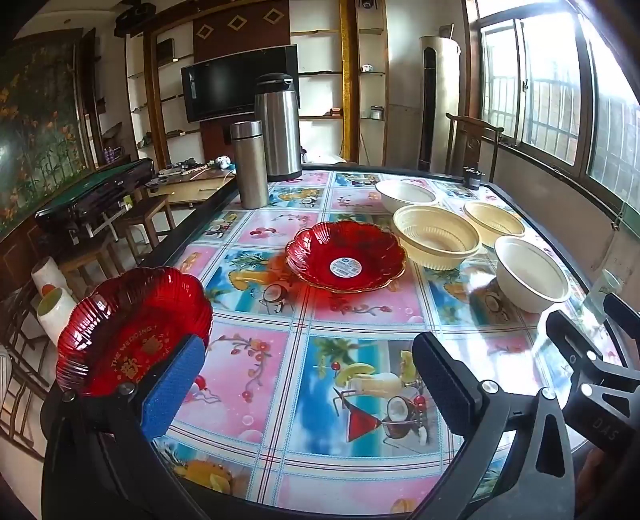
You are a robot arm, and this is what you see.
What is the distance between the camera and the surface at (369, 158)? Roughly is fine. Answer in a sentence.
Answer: The surface at (369, 158) has a depth from the camera of 226 centimeters.
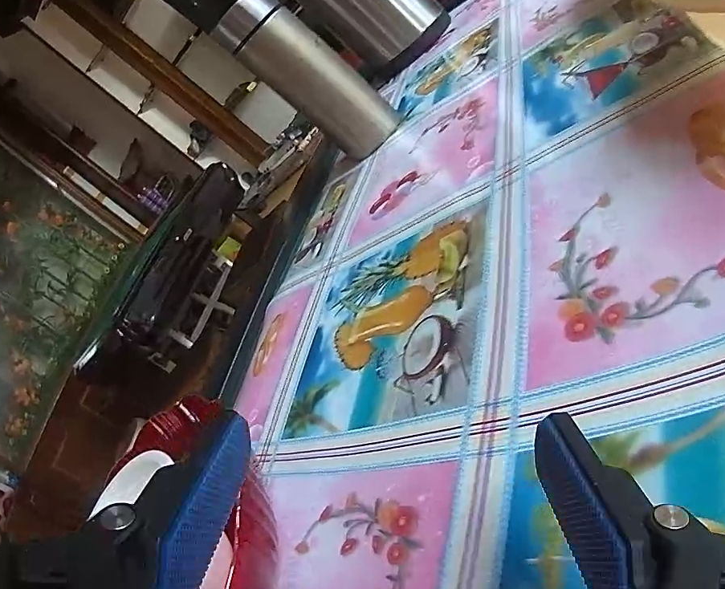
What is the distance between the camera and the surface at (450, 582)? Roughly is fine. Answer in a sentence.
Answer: The surface at (450, 582) has a depth from the camera of 14 centimeters.
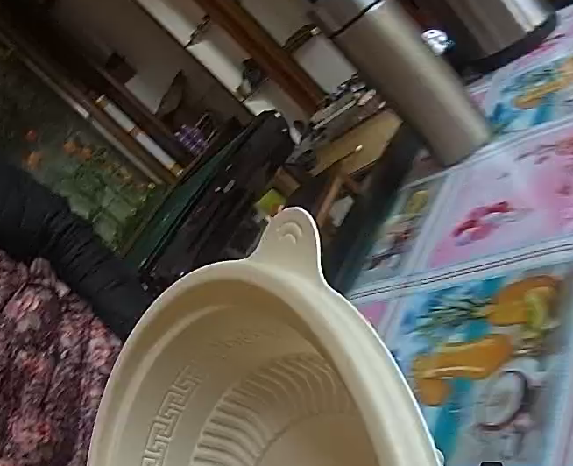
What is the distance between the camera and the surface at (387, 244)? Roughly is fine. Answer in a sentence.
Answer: The surface at (387, 244) has a depth from the camera of 43 centimeters.
